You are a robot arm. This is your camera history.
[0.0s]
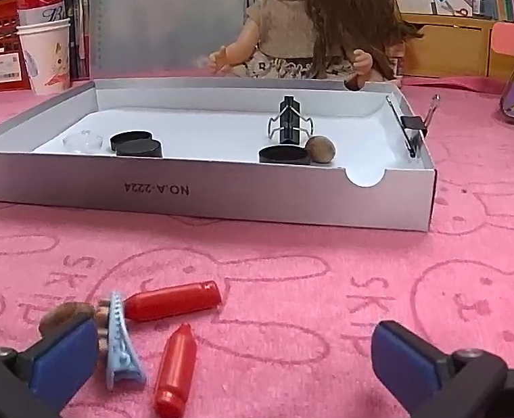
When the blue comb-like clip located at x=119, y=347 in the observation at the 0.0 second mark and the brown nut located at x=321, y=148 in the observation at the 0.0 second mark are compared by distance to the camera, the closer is the blue comb-like clip.
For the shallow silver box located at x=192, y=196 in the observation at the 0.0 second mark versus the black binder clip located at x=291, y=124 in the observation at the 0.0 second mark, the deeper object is the black binder clip.
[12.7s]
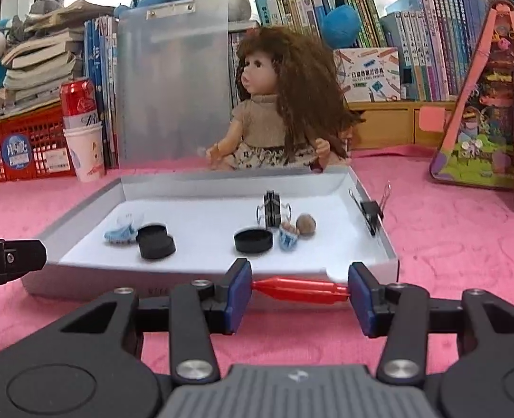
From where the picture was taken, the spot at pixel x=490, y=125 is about 37 cm away.
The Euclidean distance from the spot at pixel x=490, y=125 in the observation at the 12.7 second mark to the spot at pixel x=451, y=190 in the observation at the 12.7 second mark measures 10 cm.
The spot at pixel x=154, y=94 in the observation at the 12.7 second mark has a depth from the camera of 62 cm.
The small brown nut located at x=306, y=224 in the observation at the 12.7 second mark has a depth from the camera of 32 cm.
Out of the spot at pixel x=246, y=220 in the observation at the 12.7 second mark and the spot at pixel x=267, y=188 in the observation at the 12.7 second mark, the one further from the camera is the spot at pixel x=267, y=188 in the observation at the 12.7 second mark.
